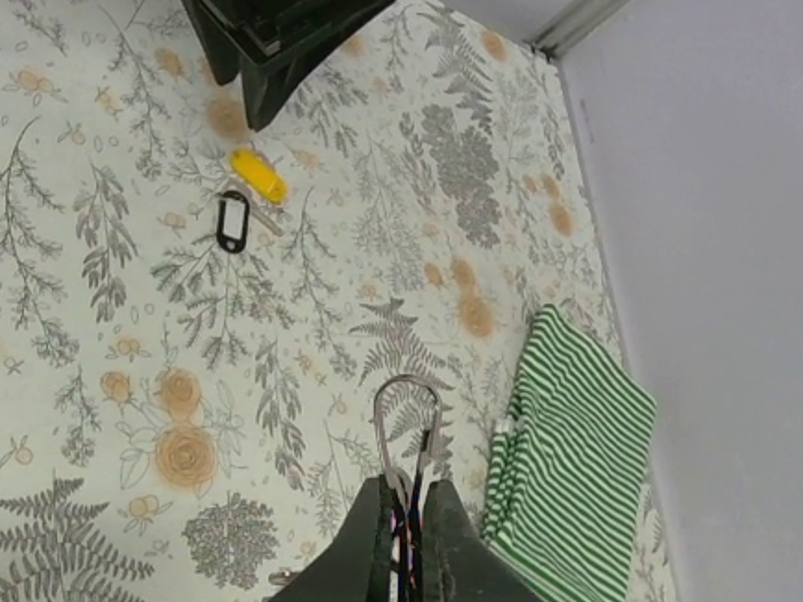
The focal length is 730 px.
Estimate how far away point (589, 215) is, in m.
0.851
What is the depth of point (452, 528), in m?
0.114
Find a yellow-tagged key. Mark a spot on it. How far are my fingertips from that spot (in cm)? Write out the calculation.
Where the fingertips would meet: at (412, 491), depth ≈ 14.9 cm
Yellow-tagged key: at (250, 165), depth ≈ 53.2 cm
Forward = object depth − fingertip depth = 53.2 − 14.9 = 38.3 cm
Right of the fingertips ≈ -12.1 cm
Down from the fingertips ≈ -19.2 cm
Straight-line distance = √(forward² + right² + down²) = √(38.3² + (-12.1)² + (-19.2)²) = 44.5 cm
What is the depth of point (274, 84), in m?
0.432
